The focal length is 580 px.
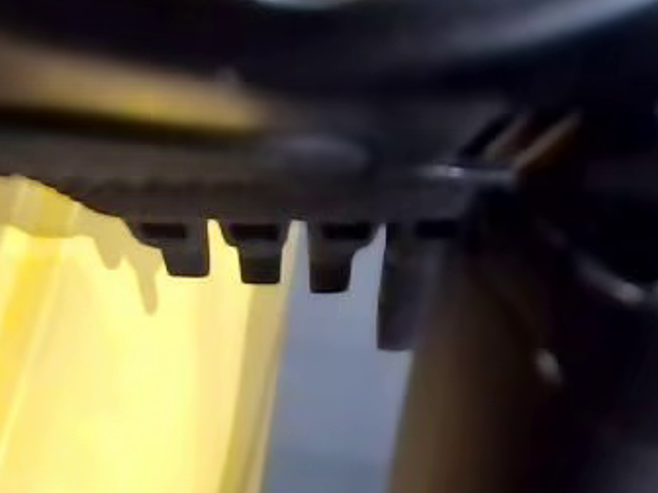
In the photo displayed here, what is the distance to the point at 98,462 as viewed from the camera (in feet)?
0.664

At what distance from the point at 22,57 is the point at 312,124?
0.93 inches

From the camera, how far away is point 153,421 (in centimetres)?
25.7

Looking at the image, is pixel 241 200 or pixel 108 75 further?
pixel 241 200

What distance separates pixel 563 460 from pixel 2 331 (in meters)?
0.146

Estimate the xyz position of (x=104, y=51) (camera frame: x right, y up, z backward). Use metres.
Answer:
(-0.018, 0.015, -0.048)

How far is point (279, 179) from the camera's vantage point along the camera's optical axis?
61mm

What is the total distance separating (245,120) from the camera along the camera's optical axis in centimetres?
5.2

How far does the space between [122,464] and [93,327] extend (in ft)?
0.217

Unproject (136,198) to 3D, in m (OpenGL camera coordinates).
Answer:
(-0.023, 0.005, -0.070)

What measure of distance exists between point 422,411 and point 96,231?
157mm

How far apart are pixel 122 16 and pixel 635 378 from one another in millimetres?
47

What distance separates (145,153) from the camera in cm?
5.6

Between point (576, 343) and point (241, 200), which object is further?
point (241, 200)

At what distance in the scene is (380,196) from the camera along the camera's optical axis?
0.069 meters

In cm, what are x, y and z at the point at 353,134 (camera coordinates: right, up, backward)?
(0.2, 1.0, -5.4)

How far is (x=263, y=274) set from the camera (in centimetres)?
14.5

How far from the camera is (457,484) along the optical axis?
0.059m

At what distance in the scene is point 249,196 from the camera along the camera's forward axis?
0.230 ft

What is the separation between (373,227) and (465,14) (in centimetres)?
6.0
